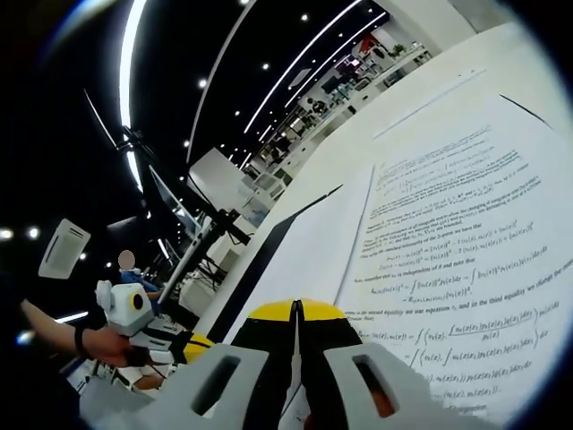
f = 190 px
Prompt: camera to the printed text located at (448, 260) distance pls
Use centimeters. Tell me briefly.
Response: Measured from the camera, the printed text located at (448, 260) is 6.9 centimeters away.

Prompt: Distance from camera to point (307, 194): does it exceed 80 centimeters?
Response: No

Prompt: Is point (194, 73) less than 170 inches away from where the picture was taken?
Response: Yes

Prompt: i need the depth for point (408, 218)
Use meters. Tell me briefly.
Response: Measured from the camera, point (408, 218) is 0.114 meters away.

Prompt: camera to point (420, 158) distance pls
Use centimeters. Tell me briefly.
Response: The estimated depth of point (420, 158) from the camera is 14.3 centimeters.

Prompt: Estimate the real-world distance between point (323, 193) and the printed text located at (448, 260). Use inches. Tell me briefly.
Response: The distance separating point (323, 193) and the printed text located at (448, 260) is roughly 11.1 inches.

